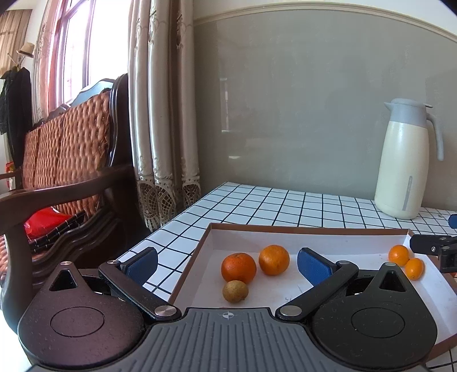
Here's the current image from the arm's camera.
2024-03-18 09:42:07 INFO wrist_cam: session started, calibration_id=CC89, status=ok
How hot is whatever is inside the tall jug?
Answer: I can't tell its temperature from a photo.
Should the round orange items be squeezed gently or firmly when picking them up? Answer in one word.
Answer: Gently
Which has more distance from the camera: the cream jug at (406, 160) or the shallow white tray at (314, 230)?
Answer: cream jug
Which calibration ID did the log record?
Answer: CC89
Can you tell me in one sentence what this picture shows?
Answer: A black gripper reaches towards a shallow white tray holding several round orange items and a small brownish one, on a checked table with a tall jug, a sofa and curtains behind.
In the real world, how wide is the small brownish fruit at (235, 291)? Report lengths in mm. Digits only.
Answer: 29
